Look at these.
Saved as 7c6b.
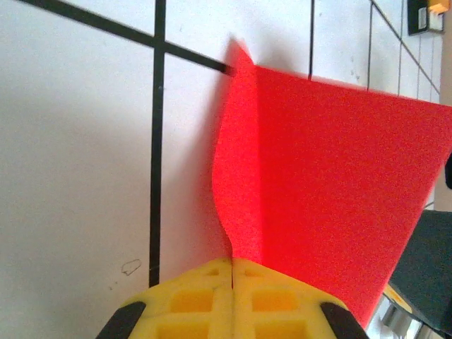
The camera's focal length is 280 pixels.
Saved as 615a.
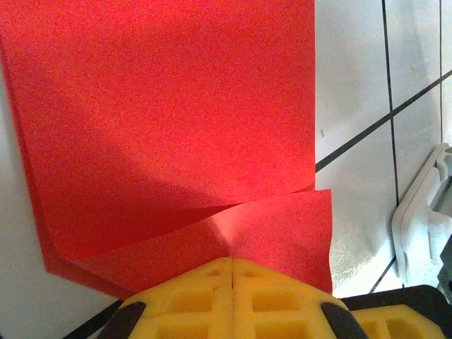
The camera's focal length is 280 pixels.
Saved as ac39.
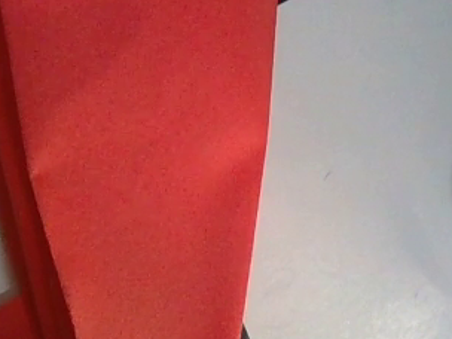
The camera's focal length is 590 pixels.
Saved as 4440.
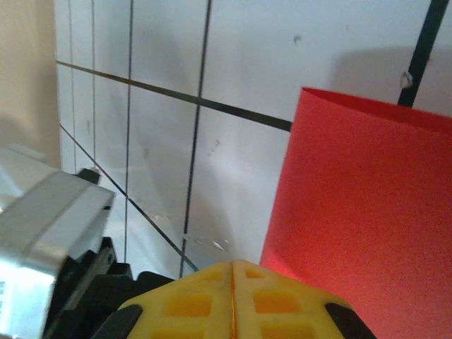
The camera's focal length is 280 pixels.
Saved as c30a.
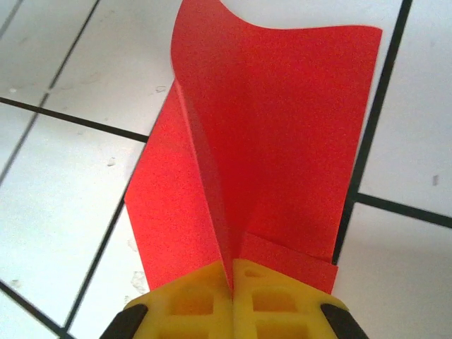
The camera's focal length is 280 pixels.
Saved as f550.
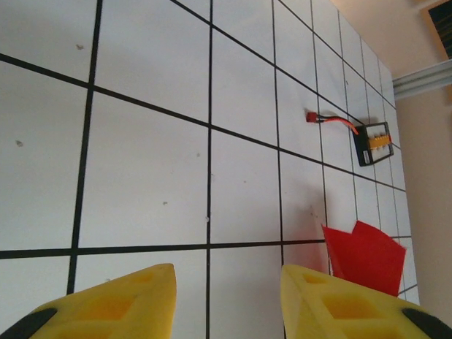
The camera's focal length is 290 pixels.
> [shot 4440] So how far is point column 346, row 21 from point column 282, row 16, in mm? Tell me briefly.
My estimate is 27 mm.
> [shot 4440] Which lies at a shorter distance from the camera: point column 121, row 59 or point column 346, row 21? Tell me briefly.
Point column 346, row 21 is closest.
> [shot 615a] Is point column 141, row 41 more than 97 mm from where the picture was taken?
No.
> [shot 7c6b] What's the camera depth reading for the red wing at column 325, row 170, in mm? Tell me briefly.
Somewhere near 117 mm.
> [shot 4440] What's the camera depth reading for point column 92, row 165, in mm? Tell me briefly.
It's about 336 mm away.
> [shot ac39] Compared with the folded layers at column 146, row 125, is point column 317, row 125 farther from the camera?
Yes.
